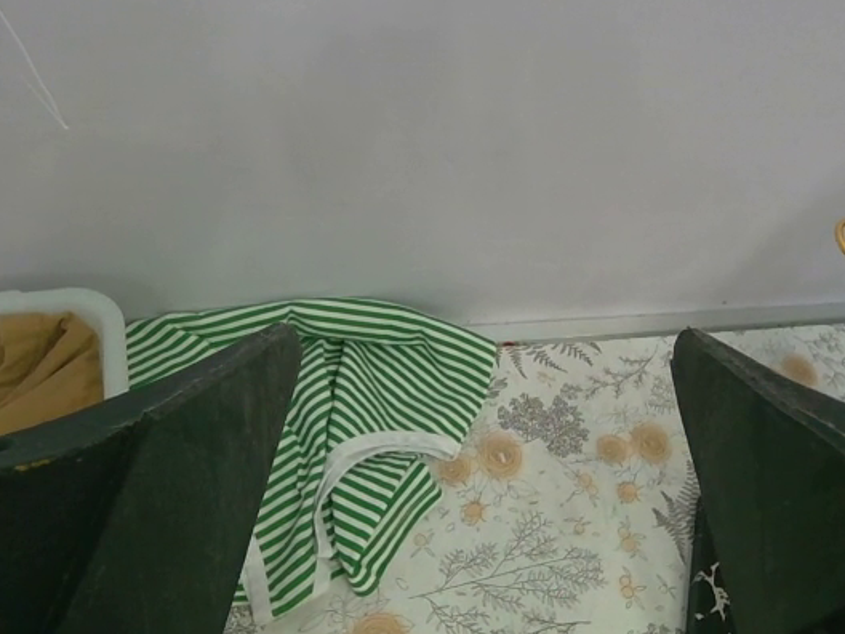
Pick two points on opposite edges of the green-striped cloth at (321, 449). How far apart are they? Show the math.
Real span ≈ 21.7 cm
Edges: (304, 300), (336, 574)
Span in pixels = √((336 - 304)² + (574 - 300)²) = 276 px
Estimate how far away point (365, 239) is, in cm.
49.6
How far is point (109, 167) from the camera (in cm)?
38.9
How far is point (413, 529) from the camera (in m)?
0.485
